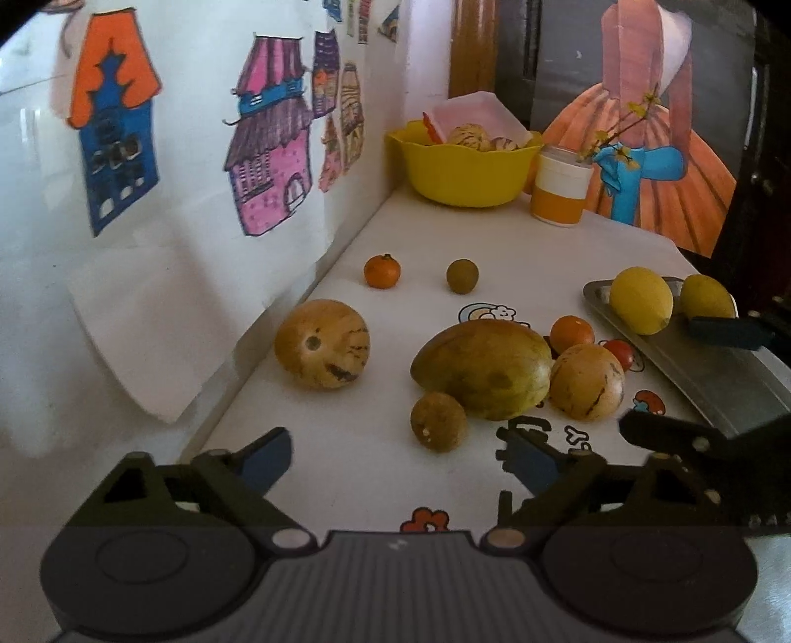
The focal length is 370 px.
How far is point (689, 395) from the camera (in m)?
0.193
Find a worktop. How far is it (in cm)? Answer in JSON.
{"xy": [346, 475], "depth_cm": 16.2}
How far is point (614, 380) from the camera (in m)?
0.176
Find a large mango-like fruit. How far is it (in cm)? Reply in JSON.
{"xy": [482, 369], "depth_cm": 16.6}
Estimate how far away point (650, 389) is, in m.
0.215
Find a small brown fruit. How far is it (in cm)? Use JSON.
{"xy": [439, 421], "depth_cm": 16.6}
